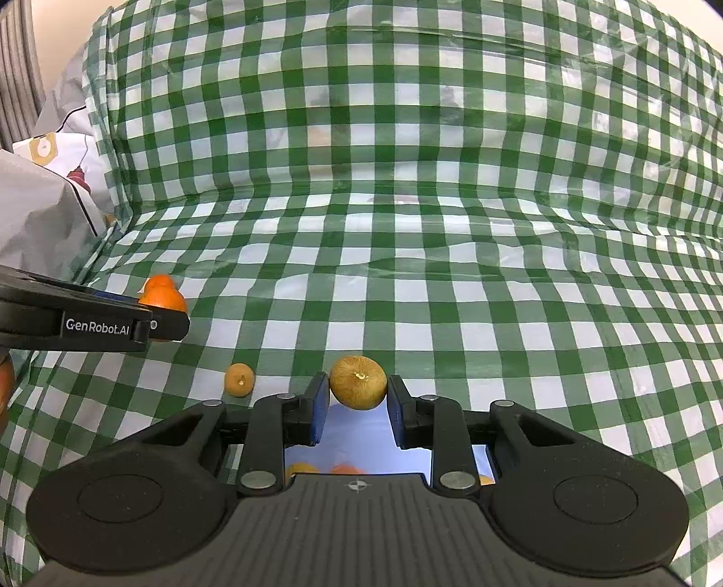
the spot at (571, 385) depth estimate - 260 mm.
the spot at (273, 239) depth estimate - 411 mm.
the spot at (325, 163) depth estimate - 459 mm.
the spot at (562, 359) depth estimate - 278 mm.
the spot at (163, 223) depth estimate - 464 mm.
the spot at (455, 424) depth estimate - 81 mm.
